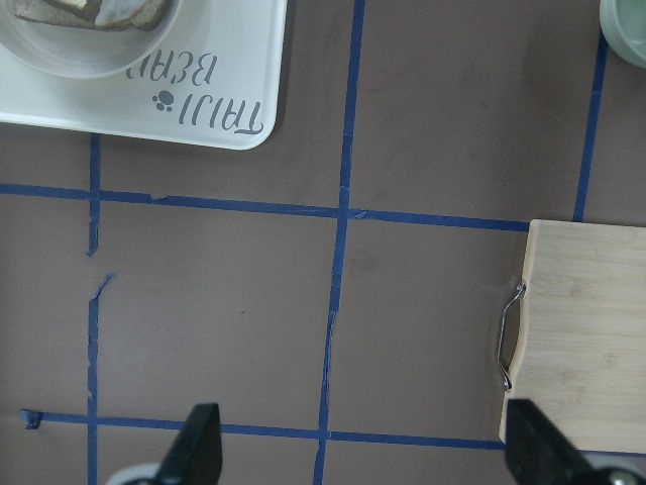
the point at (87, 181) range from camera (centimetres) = 45.8
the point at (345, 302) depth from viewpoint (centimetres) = 48.2
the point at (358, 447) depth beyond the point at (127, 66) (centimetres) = 7.4
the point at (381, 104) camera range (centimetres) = 45.4
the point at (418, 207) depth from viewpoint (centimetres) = 46.9
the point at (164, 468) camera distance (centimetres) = 11.1
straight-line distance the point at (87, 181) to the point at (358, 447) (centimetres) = 39.3
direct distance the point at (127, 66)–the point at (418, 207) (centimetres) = 30.8
